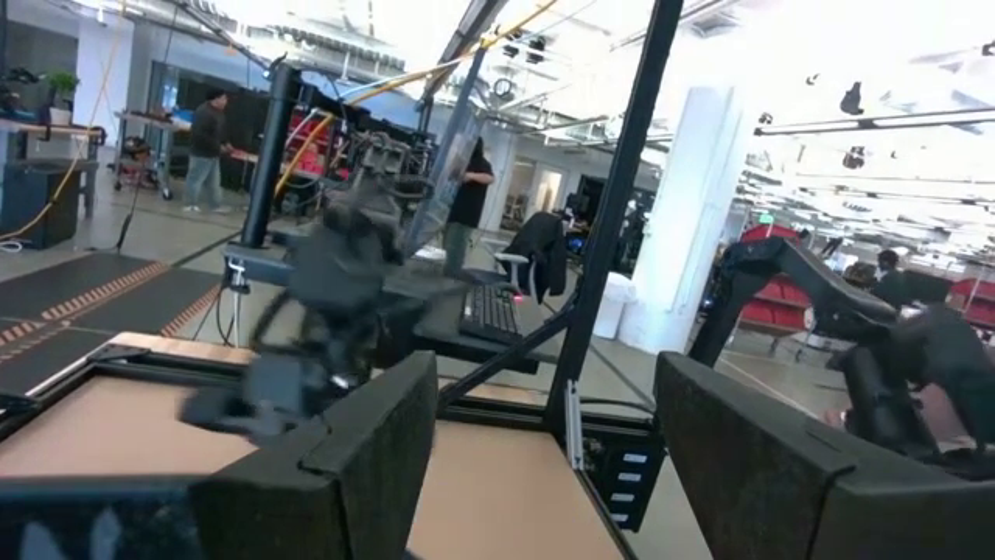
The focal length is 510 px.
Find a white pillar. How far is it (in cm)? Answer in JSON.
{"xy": [706, 161], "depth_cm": 407.8}
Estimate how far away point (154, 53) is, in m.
4.925
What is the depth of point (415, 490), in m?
0.090
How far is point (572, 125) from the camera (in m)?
5.289
